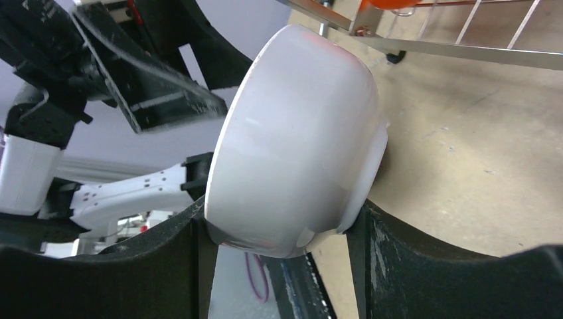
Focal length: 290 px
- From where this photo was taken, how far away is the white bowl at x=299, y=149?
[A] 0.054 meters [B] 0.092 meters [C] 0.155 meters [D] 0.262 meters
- B
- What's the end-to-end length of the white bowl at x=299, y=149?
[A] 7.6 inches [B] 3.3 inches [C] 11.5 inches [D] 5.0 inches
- B
